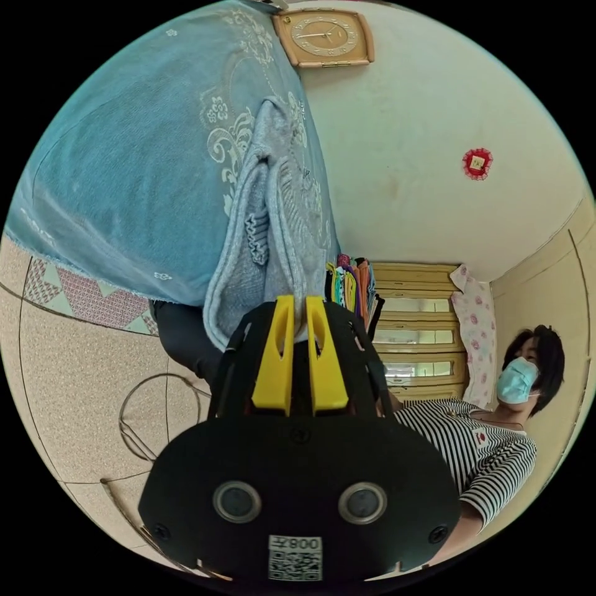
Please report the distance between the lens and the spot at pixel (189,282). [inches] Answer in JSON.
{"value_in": 5.4}

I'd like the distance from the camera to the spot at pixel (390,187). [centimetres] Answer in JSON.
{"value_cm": 74.8}

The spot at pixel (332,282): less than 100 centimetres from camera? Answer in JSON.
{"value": true}

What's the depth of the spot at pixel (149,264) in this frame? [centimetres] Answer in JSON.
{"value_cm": 9.8}

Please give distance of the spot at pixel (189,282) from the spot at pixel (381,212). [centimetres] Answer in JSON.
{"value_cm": 114.9}

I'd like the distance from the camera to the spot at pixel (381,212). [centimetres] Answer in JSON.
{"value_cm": 94.3}

